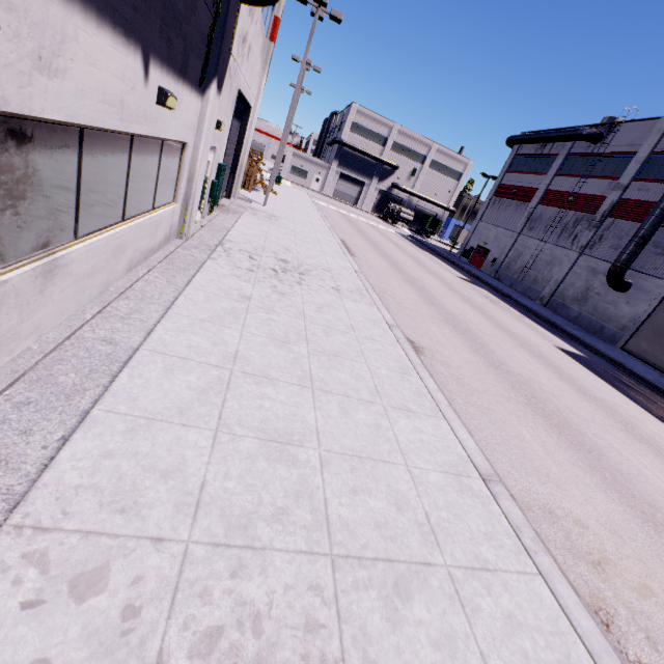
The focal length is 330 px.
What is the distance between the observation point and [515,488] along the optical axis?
533 cm

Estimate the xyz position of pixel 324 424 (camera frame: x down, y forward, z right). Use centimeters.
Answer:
(127, 456, -11)

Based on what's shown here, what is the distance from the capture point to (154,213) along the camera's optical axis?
711 cm

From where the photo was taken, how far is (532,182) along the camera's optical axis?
112 feet

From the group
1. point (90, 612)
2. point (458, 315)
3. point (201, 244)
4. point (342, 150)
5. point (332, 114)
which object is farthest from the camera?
point (332, 114)

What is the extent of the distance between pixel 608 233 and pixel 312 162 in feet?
156

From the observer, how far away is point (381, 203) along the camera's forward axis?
6394 cm

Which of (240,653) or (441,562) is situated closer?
(240,653)

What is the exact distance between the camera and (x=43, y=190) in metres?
3.64

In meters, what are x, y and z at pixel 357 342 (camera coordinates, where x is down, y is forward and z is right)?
(0.24, 7.39, 0.57)

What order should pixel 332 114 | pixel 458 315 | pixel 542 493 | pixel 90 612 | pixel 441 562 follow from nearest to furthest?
pixel 90 612
pixel 441 562
pixel 542 493
pixel 458 315
pixel 332 114

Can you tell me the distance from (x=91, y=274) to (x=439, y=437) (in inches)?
233

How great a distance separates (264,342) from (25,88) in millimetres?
4063

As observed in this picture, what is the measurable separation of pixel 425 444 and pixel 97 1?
661cm

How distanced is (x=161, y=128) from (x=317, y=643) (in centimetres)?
762

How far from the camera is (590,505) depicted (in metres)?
5.67

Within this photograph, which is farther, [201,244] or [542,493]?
[201,244]

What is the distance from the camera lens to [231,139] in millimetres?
15398

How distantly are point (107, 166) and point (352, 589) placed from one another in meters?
6.08

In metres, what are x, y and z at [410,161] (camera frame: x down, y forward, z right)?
(-31.28, 60.84, 14.36)

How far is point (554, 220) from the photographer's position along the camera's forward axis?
30.3 m

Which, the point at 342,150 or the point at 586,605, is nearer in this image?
the point at 586,605

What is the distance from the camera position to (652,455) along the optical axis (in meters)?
8.64
